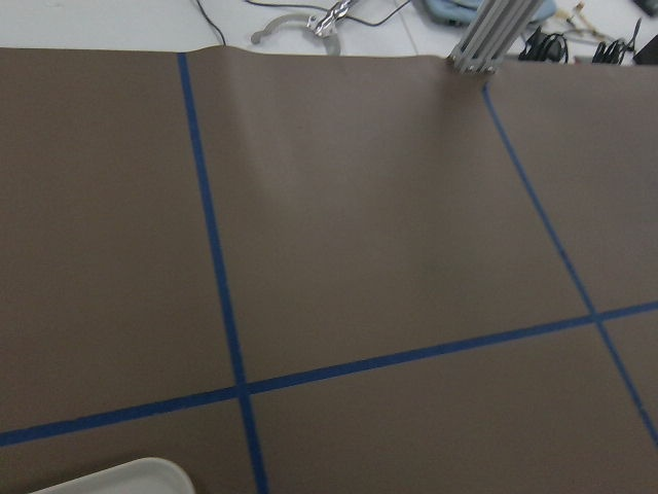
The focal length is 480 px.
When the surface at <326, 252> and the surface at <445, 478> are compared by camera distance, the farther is the surface at <326, 252>.
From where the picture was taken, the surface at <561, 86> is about seven hundred thirteen millimetres away.
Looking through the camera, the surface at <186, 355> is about four hundred thirteen millimetres away.
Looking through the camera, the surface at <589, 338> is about five hundred twenty-four millimetres away.
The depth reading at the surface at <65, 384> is three hundred eighty-one millimetres.
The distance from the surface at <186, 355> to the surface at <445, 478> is two hundred fifty-one millimetres.
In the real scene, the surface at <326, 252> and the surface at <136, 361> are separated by two hundred four millimetres, point to point.
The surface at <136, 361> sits four hundred two millimetres from the camera.
